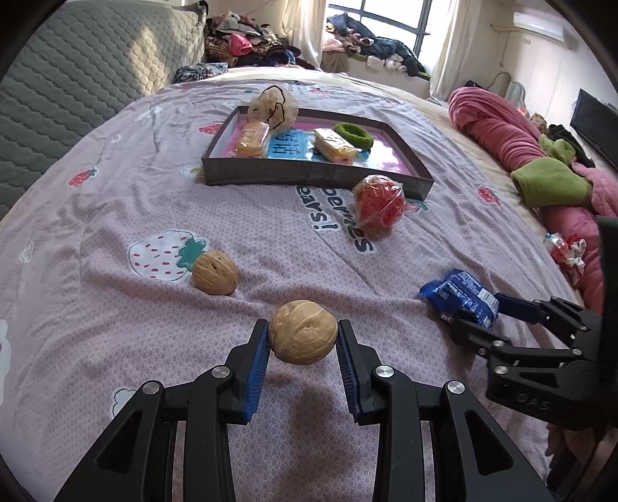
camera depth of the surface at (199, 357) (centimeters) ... 12.9
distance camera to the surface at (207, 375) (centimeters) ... 7.5
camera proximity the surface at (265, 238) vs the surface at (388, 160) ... surface at (265, 238)
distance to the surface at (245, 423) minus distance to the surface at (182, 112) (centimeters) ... -34.2
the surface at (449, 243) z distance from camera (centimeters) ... 22.6
